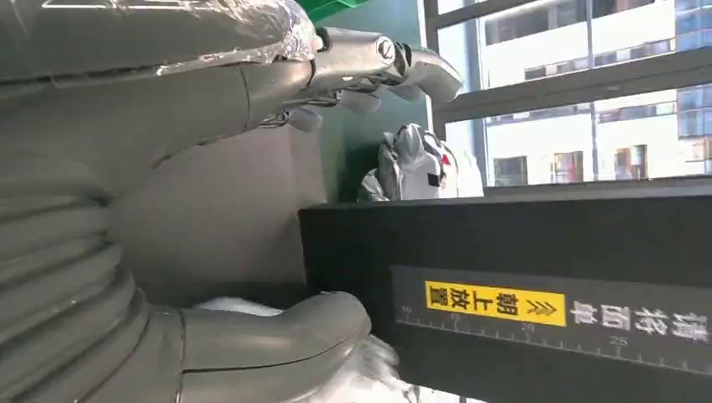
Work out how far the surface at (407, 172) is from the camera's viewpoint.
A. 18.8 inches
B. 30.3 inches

A. 18.8 inches

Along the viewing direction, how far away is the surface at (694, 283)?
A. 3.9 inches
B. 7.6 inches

B. 7.6 inches

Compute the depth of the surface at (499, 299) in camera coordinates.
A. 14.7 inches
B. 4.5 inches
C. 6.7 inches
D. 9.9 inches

D. 9.9 inches

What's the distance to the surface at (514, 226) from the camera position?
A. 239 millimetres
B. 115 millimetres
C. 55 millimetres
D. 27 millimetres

A. 239 millimetres

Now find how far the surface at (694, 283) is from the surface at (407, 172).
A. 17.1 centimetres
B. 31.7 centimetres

B. 31.7 centimetres

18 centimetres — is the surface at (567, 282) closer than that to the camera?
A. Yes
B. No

B. No

